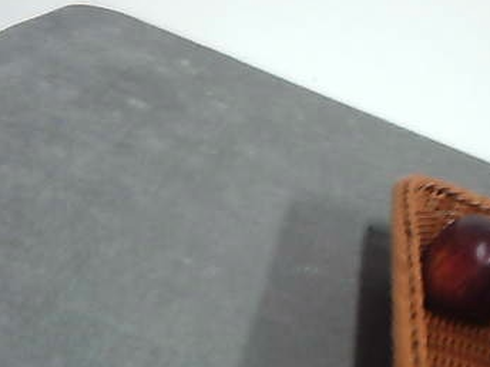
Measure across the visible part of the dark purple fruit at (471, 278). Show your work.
Real span ≈ 6.3 cm
Endpoints: (462, 317), (488, 216)
Span in the image = √((488 - 462)² + (317 - 216)²) = 104 px
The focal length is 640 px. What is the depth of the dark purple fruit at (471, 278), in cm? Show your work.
Depth = focal length × real span / span in the image = 640 × 6.3 / 104 = 38.8 cm
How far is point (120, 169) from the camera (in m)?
0.43
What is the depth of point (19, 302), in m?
0.30
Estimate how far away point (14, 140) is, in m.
0.41
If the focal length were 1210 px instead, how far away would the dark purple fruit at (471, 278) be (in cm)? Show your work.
Depth = focal length × real span / span in the image = 1210 × 6.3 / 104 = 73.3 cm
